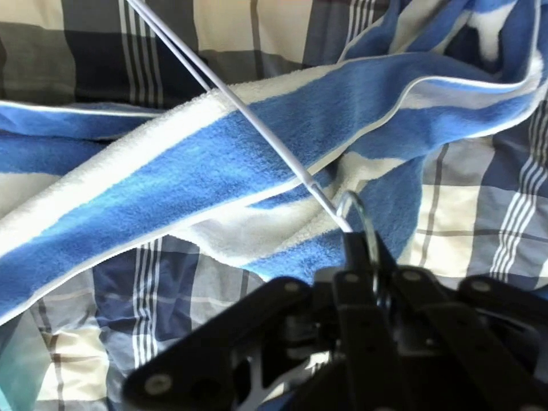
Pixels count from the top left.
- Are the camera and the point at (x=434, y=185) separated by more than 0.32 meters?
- yes
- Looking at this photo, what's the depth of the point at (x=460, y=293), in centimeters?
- Somewhere near 12.0 centimeters.
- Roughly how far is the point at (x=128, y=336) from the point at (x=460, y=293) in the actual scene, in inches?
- Roughly 24.6 inches.
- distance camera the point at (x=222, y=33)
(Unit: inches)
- I'd estimate 19.6 inches.
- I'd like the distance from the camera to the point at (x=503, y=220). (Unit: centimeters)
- 67.5 centimeters or so.
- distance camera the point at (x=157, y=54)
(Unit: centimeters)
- Maybe 50.2 centimeters.
